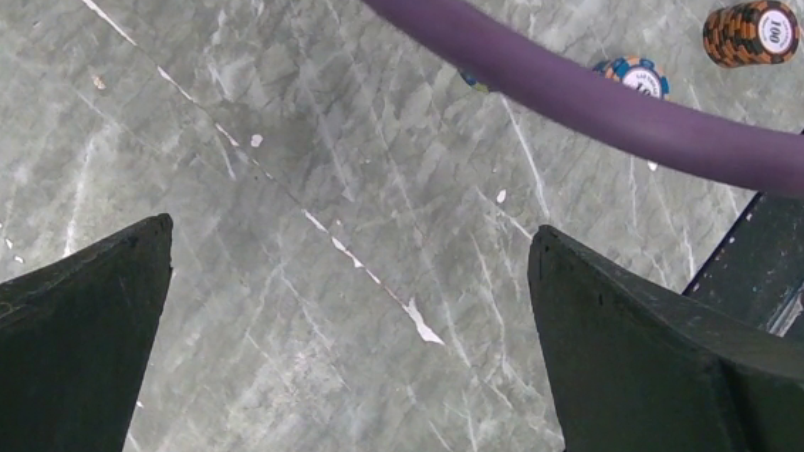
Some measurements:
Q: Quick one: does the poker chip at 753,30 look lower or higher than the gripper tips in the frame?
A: Higher.
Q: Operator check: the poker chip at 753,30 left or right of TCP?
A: Right.
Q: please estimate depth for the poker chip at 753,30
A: 14.6 in.
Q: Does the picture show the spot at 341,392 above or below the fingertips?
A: Below.
